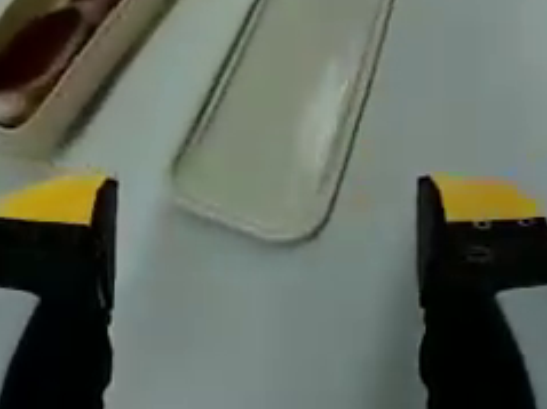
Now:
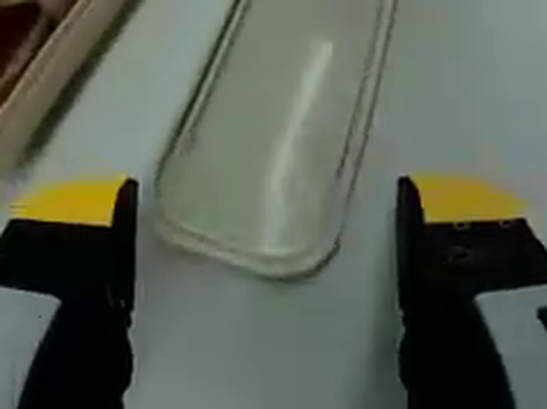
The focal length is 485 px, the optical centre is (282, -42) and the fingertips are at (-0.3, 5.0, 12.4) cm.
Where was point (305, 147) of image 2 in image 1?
[305, 134]
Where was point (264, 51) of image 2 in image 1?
[274, 52]
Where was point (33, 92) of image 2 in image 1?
[74, 85]
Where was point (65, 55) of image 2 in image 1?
[102, 54]
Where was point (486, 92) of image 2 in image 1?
[470, 90]
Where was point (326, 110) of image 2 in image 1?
[325, 103]
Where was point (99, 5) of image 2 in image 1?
[133, 12]
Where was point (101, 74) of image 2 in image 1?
[134, 70]
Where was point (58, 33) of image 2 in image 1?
[97, 35]
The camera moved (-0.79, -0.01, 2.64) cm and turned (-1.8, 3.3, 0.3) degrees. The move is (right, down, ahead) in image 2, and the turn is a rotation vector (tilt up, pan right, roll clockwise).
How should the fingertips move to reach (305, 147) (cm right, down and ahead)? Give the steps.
Match in image 1: (305, 134)
Lens distortion: small
With the camera's turn undone = (305, 134) rotated by (1.8, -3.3, -0.3) degrees = (278, 117)
Parallax in y = 117 - 147 = -30 px
Pixels from centre = 117 - (-42) = 159 px
Depth = (focal length × move down - pixels from centre × move ahead) / parallax = (485 × (-0.01) - 159 × 2.64) / (-30) = (-4.85 - 419.76) / (-30) = -424.61 / (-30) = 14.2 cm
Right of the camera ≈ 0.7 cm
Down from the camera ≈ 5.8 cm
From the fingertips = (right, down, depth) - fingertips = (0.7, 5.8, 14.2) - (-0.3, 5.0, 12.4) = (1.0, 0.8, 1.8) cm
Between the fingers? no
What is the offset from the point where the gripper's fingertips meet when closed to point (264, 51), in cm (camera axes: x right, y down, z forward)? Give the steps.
Match in image 1: (274, 52)
Lens distortion: small
With the camera's turn undone = (274, 52) rotated by (1.8, -3.3, -0.3) degrees = (247, 37)
Parallax in x = 247 - 264 = -17 px
Pixels from centre = 247 - 282 = -35 px
Depth = (focal length × move right - pixels from centre × move ahead) / parallax = (485 × (-0.79) - (-35) × 2.64) / (-17) = (-383.15 - (-92.4)) / (-17) = -290.75 / (-17) = 17.1 cm
Right of the camera = (x - centre x) × depth / focal length = (264 - 282) × 17.1 / 485 = -0.6 cm
Down from the camera = (y - centre y) × depth / focal length = (51 - (-42)) × 17.1 / 485 = 3.3 cm
From the fingertips = (right, down, depth) - fingertips = (-0.6, 3.3, 17.1) - (-0.3, 5.0, 12.4) = (-0.3, -1.7, 4.7) cm
Between the fingers? no
